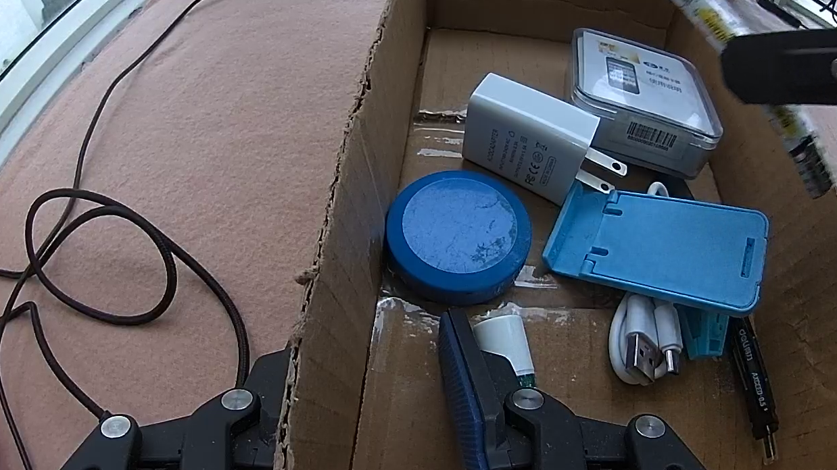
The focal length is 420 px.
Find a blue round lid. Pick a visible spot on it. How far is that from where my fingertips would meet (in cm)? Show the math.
Where the fingertips would meet: at (383, 318), depth ≈ 13.1 cm
Blue round lid: at (458, 232), depth ≈ 13.6 cm
Forward = object depth - fingertip depth = 13.6 - 13.1 = 0.5 cm
Right of the fingertips ≈ 2.5 cm
Down from the fingertips ≈ -2.7 cm
Total distance = √(forward² + right² + down²) = √(0.5² + 2.5² + (-2.7)²) = 3.7 cm
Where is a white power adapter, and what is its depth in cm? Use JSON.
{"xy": [525, 135], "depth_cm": 13.9}
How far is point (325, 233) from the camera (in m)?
0.087
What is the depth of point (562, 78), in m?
0.196
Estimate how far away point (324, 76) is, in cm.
21.5
